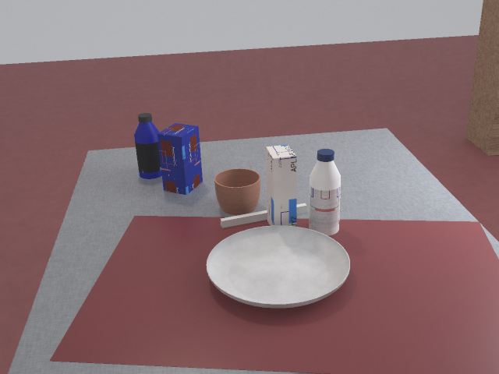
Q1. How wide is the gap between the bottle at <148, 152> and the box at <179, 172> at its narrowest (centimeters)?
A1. 4.7

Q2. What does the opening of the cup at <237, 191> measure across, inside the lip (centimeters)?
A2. 8.7

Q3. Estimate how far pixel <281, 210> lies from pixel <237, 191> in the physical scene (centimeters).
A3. 10.8

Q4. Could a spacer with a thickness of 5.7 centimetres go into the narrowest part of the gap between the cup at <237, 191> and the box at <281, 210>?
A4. No.

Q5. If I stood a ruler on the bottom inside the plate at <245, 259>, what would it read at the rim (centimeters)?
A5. 2.3

